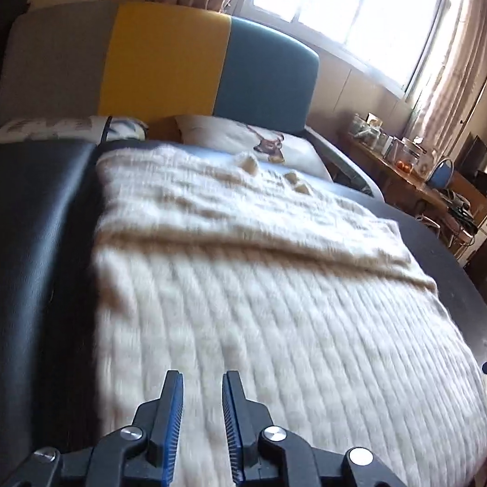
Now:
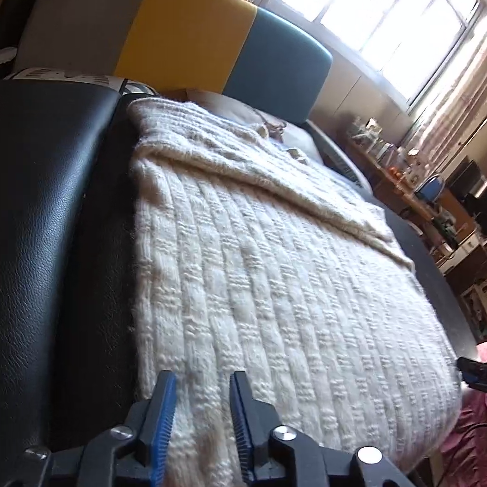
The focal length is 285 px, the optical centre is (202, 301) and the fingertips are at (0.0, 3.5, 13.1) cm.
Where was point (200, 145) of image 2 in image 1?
[171, 208]
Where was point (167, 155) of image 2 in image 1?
[130, 235]
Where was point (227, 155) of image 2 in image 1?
[205, 214]
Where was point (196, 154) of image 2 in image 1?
[164, 226]
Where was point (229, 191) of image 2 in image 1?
[210, 263]
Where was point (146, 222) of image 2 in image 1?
[105, 342]
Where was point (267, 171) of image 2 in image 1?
[254, 223]
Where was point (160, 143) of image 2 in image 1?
[120, 223]
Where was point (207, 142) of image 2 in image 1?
[180, 201]
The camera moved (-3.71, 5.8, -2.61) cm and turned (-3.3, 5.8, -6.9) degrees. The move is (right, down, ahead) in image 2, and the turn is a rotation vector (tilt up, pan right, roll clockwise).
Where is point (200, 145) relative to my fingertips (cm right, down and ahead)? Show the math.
In image 1: (171, 208)
Lens distortion: noticeable, but triangulation still works here
Without the rotation = (171, 208) rotated by (3.3, -5.8, 6.9) degrees = (153, 183)
Disparity in x = 153 − 200 = -47 px
Pixels from centre = 153 − 202 = -49 px
Depth = (focal length × move right − pixels from centre × move ahead) ÷ disparity = (285 × (-3.71) − (-49) × (-2.61)) ÷ (-47) = (-1057.35 − 127.89) ÷ (-47) = -1185.24 ÷ (-47) = 25.2 cm
Right of the camera ≈ -0.2 cm
Down from the camera ≈ -15.5 cm
From the fingertips = (right, down, depth) − fingertips = (-0.2, -15.5, 25.2) − (0.0, 3.5, 13.1) = (-0.2, -19.0, 12.1) cm
Between the fingers? no
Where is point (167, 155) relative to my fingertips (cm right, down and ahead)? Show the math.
In image 1: (130, 235)
Lens distortion: noticeable, but triangulation still works here
Without the rotation = (130, 235) rotated by (3.3, -5.8, 6.9) degrees = (107, 205)
Disparity in x = 107 − 167 = -60 px
Pixels from centre = 107 − 202 = -95 px
Depth = (focal length × move right − pixels from centre × move ahead) ÷ disparity = (285 × (-3.71) − (-95) × (-2.61)) ÷ (-60) = (-1057.35 − 247.95) ÷ (-60) = -1305.3 ÷ (-60) = 21.8 cm
Right of the camera ≈ -3.0 cm
Down from the camera ≈ -12.5 cm
From the fingertips = (right, down, depth) − fingertips = (-3.0, -12.5, 21.8) − (0.0, 3.5, 13.1) = (-3.0, -16.0, 8.7) cm
Between the fingers? no
